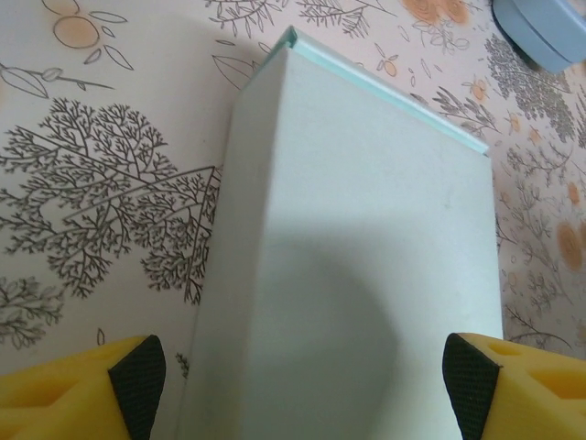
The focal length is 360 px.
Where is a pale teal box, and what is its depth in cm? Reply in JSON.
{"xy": [352, 252], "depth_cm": 10.0}
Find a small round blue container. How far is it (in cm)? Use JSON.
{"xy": [548, 27], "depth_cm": 27.1}
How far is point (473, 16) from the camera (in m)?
0.271
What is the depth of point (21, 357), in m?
0.090
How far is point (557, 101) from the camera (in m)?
0.328
